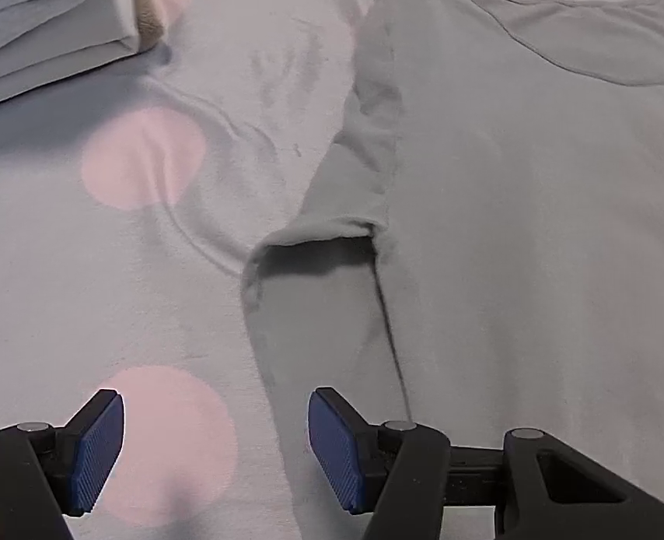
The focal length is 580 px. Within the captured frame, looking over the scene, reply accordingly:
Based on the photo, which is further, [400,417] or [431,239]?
[431,239]

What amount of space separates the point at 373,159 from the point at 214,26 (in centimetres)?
15.2

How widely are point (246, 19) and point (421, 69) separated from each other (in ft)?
0.403

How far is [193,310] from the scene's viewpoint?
271 millimetres

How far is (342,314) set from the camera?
0.271 metres

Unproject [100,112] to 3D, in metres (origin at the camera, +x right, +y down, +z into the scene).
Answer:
(-0.136, -0.095, 0.319)

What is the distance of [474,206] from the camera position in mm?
296

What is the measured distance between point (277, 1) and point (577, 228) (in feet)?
0.796

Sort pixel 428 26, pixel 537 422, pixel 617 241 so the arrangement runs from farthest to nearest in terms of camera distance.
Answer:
pixel 428 26, pixel 617 241, pixel 537 422

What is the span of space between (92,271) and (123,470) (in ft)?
0.340

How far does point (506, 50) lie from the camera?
0.340 meters

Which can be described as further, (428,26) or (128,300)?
(428,26)

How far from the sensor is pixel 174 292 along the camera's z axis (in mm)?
275

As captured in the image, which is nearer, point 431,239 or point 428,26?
point 431,239

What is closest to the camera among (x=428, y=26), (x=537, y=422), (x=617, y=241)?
(x=537, y=422)

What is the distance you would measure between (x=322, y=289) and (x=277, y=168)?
7.4 cm

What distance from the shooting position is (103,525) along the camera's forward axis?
22.8 cm

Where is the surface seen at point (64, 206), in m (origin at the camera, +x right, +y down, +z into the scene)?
(-0.146, -0.035, 0.295)

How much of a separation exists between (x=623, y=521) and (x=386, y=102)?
283 mm

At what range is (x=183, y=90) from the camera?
1.082 ft

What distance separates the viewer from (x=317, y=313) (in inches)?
10.65

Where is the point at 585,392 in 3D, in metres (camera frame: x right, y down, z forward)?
(0.122, 0.057, 0.254)

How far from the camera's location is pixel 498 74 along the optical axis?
0.332 meters
